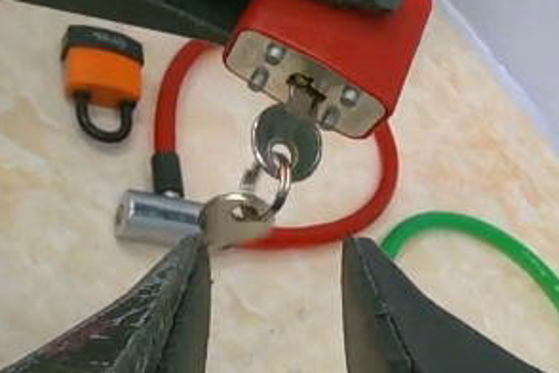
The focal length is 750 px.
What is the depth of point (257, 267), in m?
0.410
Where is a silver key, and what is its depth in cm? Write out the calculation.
Position in the image: (274, 128)
Opposite edges: (253, 127), (318, 162)
Apparent size = √((318 - 253)² + (162 - 127)²) = 74 px
Physical size ≈ 1.4 cm
Distance = focal length × physical size / apparent size = 750 × 1.4 / 74 = 14.2 cm
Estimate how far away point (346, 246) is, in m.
0.141
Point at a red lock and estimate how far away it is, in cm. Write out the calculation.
Position in the image: (339, 61)
Opposite edges: (247, 11), (408, 71)
Apparent size = √((408 - 247)² + (71 - 11)²) = 172 px
Physical size ≈ 3.2 cm
Distance = focal length × physical size / apparent size = 750 × 3.2 / 172 = 14.0 cm
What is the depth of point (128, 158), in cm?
41.1
